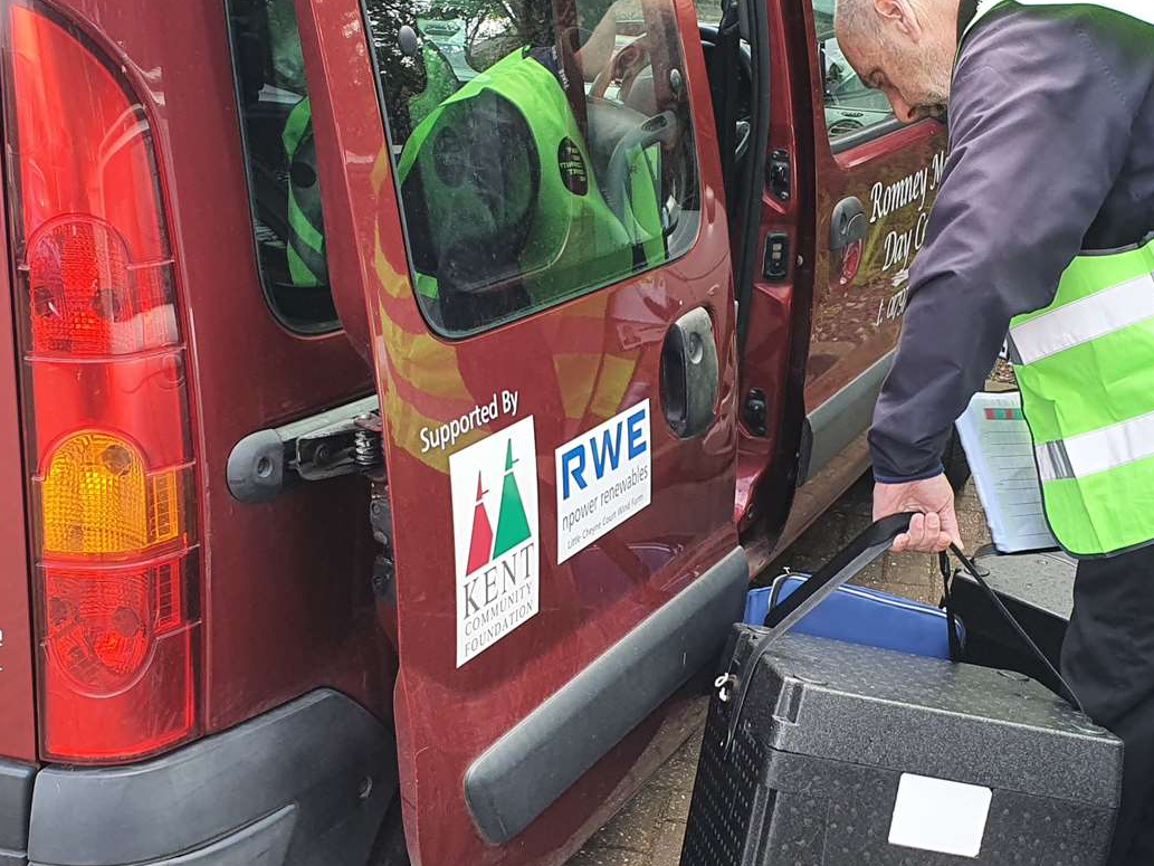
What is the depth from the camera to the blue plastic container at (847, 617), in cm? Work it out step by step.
Edges: (747, 595), (952, 632)
Real size across the view ≈ 34.4 cm
Apparent size = √((952 - 747)² + (632 - 595)²) = 208 px
Focal length ≈ 1360 px
Depth = focal length × real size / apparent size = 1360 × 34.4 / 208 = 224.9 cm
